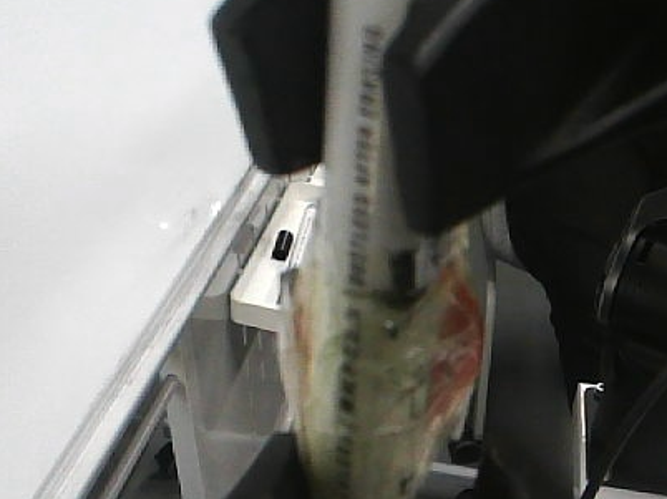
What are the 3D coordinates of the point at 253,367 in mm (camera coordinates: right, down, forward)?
(-81, 120, 836)

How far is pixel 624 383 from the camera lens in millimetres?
453

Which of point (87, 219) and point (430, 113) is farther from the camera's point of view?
point (87, 219)

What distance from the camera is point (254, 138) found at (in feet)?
0.295

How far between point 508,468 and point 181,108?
49.7 centimetres

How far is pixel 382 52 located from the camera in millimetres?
80

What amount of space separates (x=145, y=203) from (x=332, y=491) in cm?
41.7

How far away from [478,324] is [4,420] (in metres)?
0.319

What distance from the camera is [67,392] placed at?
16.00 inches

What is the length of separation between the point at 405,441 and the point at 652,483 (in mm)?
434

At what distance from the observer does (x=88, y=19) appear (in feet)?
1.698

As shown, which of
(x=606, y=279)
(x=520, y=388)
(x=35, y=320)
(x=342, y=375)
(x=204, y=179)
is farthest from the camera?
(x=520, y=388)

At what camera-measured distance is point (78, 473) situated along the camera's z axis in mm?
393

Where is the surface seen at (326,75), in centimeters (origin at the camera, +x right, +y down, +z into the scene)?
(-0.1, -1.9, 8.9)

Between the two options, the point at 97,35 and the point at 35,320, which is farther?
the point at 97,35

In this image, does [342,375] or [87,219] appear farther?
[87,219]

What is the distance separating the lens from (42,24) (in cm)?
48.4

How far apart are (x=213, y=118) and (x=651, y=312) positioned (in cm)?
32.9

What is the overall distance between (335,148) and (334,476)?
0.042m

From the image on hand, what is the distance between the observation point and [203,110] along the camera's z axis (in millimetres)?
585

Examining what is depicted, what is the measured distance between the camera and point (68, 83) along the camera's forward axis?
0.484 metres

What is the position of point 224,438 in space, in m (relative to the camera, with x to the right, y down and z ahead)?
(-0.099, 0.173, 0.755)

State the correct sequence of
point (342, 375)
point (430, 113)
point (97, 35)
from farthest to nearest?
point (97, 35), point (342, 375), point (430, 113)
